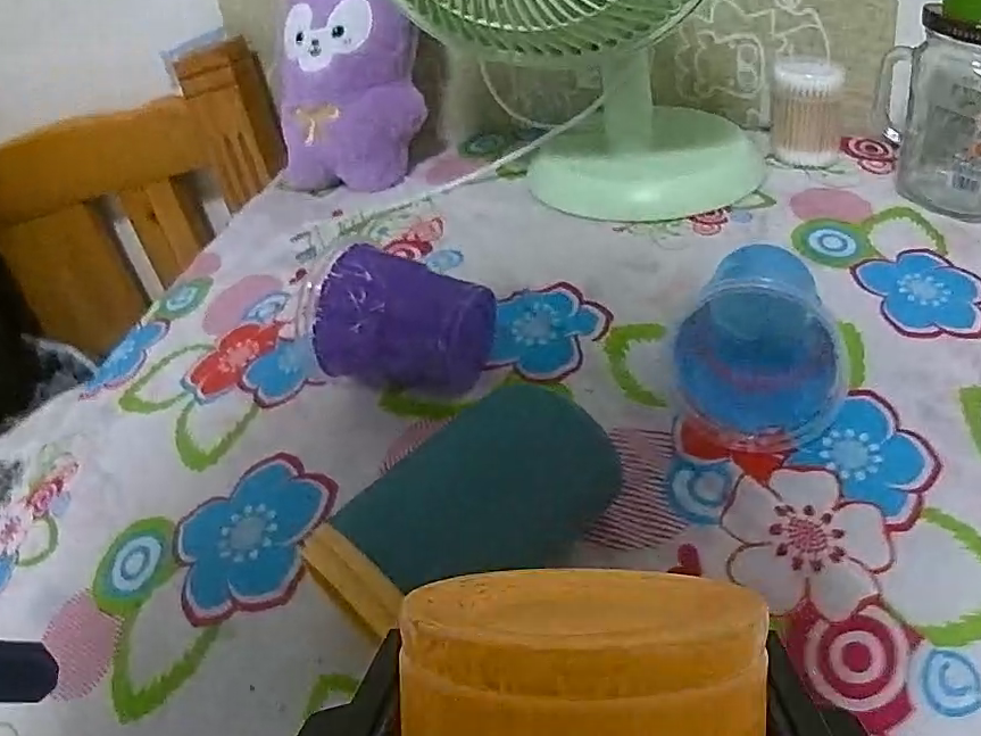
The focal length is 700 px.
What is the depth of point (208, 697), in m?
0.243
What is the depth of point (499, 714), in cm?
7.7
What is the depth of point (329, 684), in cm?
24.5
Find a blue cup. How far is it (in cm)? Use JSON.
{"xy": [759, 366], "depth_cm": 32.1}
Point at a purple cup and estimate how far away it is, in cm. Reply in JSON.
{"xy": [400, 325], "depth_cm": 30.8}
